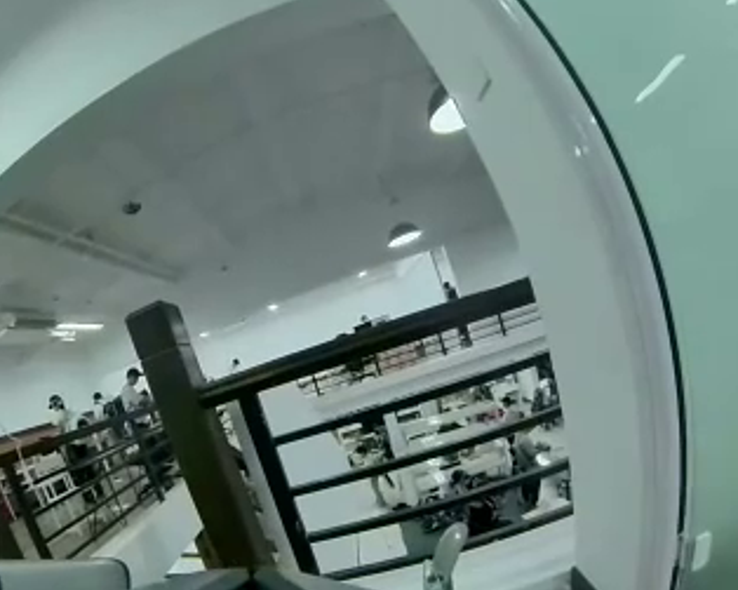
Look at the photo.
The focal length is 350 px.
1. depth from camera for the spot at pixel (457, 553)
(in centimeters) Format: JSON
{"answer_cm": 36.5}
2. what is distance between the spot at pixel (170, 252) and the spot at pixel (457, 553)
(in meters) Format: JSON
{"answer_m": 5.212}
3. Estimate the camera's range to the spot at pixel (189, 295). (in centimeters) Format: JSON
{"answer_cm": 519.1}
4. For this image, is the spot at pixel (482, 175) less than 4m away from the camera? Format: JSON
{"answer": false}
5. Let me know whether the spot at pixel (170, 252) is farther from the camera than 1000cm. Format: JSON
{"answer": false}
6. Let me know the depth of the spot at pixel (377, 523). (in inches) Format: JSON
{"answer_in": 39.3}
